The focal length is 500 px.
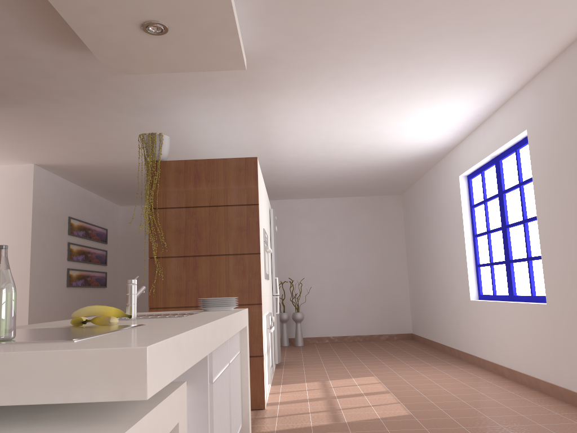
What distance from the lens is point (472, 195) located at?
5.75m

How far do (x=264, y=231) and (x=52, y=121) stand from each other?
2.16 meters

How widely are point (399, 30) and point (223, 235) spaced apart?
79.1 inches

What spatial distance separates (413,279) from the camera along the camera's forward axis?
8.24 meters

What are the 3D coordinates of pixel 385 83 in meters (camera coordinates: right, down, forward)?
(0.77, -1.06, 3.99)

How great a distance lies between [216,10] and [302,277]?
254 inches

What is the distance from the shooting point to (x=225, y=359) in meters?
2.29

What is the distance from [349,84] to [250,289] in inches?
71.2

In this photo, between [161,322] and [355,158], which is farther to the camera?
[355,158]

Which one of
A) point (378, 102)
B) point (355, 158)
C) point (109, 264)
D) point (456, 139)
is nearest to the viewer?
point (378, 102)

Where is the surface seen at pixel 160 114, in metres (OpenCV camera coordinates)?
(-1.15, -0.91, 4.47)

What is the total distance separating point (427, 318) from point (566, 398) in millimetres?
3779

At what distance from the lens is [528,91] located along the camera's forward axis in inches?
161

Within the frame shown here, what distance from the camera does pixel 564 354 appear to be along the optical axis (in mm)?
3709

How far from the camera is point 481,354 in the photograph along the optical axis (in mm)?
5370

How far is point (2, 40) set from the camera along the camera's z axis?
3.10m

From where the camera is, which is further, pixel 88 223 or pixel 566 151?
pixel 88 223

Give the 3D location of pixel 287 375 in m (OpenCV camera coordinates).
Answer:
(-0.02, 1.70, 5.34)

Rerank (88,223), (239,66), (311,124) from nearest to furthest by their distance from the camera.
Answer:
(239,66) → (311,124) → (88,223)

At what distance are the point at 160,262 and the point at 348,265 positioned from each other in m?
5.13

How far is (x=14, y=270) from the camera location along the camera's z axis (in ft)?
18.8

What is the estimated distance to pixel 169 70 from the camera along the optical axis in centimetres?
329

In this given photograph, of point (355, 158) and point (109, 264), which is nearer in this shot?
point (355, 158)
